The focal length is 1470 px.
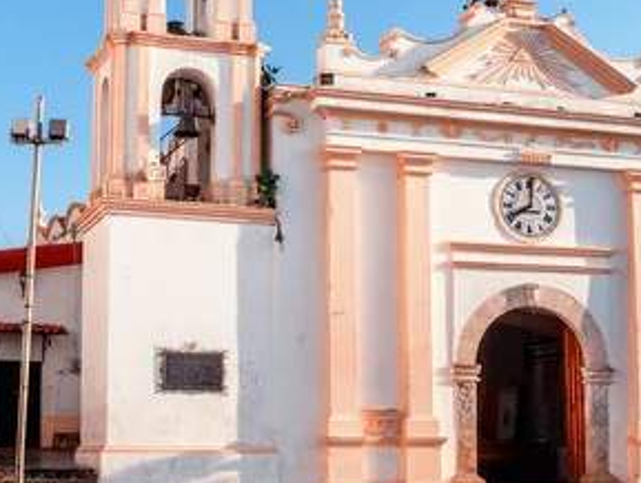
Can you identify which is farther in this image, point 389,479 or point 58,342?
point 58,342

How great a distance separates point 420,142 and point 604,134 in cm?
352

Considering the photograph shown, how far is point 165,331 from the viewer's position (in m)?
23.7

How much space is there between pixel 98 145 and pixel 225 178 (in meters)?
2.64

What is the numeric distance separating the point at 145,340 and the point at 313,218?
342cm

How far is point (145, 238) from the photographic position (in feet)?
78.0

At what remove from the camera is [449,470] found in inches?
962

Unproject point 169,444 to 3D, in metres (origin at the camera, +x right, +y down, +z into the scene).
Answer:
(-2.35, 3.18, 23.57)

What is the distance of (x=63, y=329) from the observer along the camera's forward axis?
1131 inches

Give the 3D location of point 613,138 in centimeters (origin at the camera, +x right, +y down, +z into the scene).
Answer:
(523, -184, 2594)

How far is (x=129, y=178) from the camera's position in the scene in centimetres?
2406

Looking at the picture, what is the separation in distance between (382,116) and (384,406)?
15.8ft

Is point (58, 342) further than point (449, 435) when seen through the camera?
Yes

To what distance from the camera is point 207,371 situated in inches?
939

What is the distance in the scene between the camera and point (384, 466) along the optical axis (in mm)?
24134

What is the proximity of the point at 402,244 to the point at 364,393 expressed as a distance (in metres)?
2.52

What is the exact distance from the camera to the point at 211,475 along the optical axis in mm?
23720

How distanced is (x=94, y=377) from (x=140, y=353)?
1.16 m

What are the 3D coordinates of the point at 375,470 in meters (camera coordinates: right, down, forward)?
(0.91, 3.72, 24.09)

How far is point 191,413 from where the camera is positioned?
23740mm
